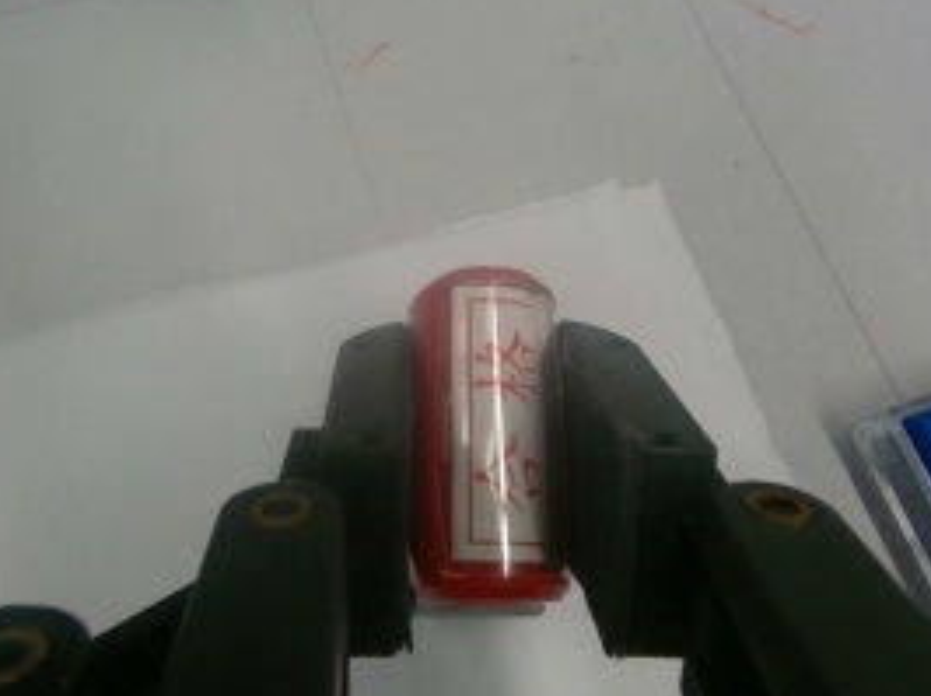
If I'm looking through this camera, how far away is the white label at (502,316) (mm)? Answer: 98 mm
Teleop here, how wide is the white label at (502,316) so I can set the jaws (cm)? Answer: 1.1 cm
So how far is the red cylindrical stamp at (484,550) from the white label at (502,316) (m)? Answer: 0.030 m
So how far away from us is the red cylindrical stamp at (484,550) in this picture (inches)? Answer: 3.5 in
